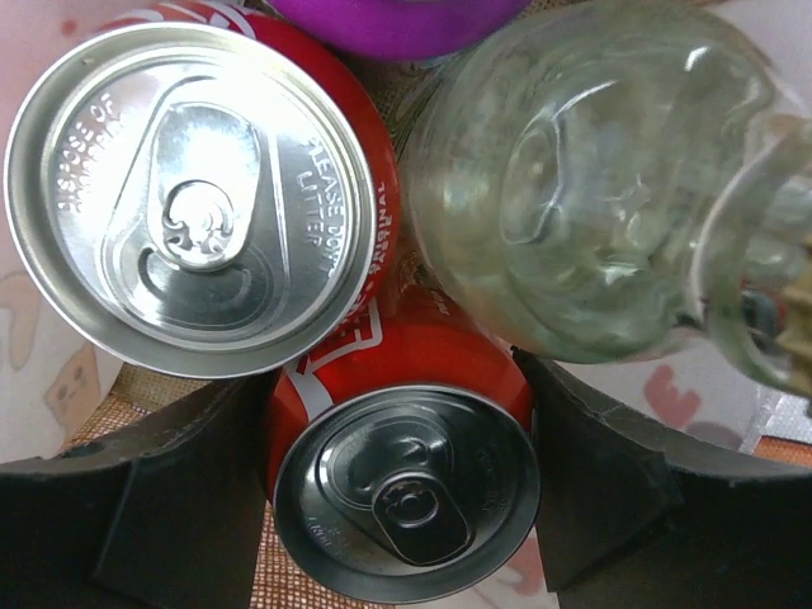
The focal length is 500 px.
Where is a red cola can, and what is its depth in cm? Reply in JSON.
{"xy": [404, 468], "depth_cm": 9.4}
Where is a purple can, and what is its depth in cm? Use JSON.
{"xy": [393, 31], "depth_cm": 7.8}
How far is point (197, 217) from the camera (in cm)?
7.6
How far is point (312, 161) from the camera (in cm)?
7.5
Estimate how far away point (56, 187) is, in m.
0.073
